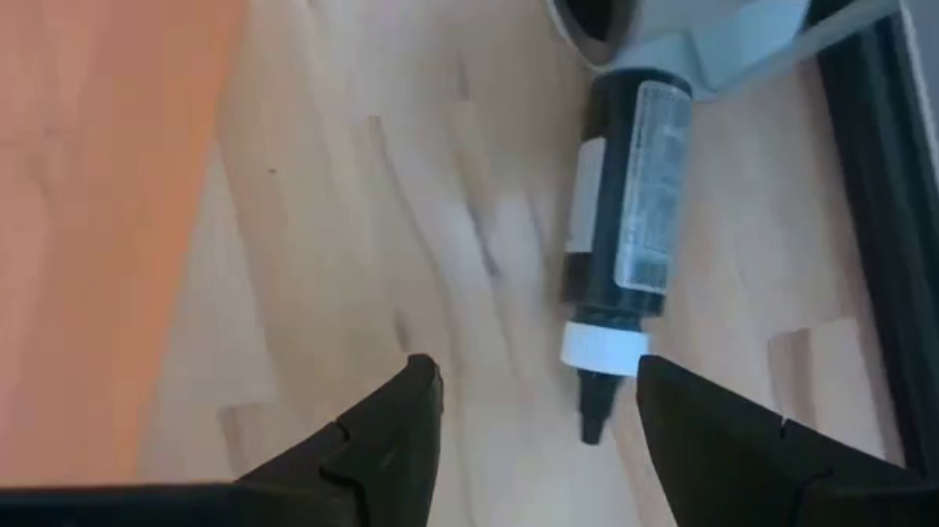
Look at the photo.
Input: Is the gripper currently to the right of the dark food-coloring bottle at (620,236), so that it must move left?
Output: No.
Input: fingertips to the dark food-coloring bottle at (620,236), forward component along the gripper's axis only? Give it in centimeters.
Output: 5.6 centimetres.
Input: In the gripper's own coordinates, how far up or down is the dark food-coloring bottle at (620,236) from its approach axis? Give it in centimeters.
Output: 1.6 centimetres up.
